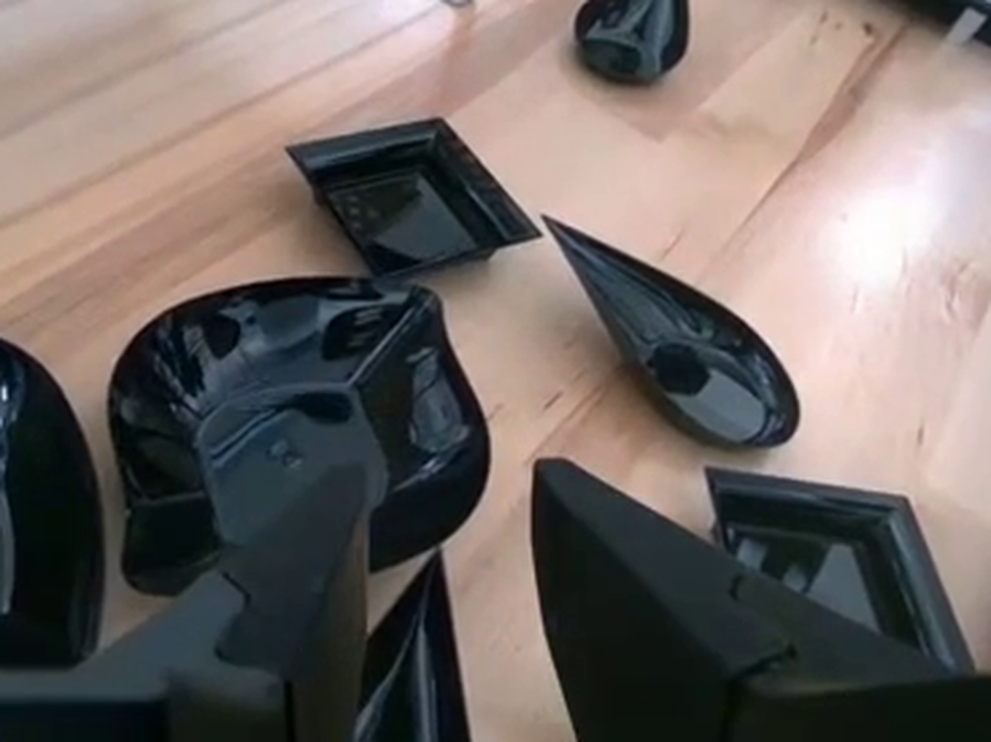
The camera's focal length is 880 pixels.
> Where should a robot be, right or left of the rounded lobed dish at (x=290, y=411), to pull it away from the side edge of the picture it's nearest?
right
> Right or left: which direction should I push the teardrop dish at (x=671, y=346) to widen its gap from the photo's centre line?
right
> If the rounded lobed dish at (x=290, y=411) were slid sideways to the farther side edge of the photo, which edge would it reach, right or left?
right
